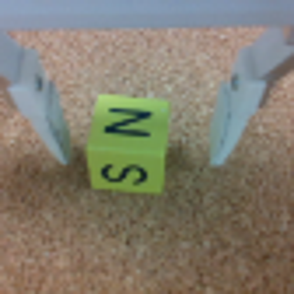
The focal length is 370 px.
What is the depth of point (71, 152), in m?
0.198
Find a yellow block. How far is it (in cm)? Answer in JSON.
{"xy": [127, 148], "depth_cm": 15.9}
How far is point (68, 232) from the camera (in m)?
0.170
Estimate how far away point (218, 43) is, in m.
0.265
